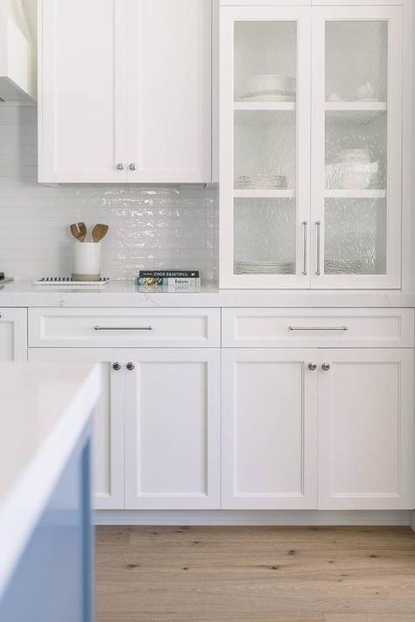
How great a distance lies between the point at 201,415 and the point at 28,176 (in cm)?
137

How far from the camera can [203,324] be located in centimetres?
287

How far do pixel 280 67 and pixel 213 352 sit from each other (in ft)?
3.60

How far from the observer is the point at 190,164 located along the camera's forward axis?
10.3ft

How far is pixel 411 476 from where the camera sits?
293 centimetres

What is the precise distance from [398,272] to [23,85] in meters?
1.65

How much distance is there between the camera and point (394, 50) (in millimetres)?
2900

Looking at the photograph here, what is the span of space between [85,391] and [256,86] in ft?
6.79

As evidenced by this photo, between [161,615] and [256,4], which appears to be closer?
[161,615]

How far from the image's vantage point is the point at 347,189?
295cm

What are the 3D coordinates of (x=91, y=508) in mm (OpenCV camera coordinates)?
(-203, 346, 1365)

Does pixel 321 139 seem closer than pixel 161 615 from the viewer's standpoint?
No

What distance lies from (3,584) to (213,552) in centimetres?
227

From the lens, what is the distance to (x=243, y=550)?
2764 millimetres

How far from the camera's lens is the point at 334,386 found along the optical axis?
9.53 feet

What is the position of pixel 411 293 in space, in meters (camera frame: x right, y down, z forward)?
(0.76, -0.06, 2.89)

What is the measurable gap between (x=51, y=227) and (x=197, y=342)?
1.03 meters

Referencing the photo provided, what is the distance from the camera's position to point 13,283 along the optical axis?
3391mm

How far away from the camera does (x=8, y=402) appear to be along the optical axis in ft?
3.35

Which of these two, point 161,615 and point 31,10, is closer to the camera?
point 161,615

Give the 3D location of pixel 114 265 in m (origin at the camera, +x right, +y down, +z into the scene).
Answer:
(-0.42, -0.20, 3.51)
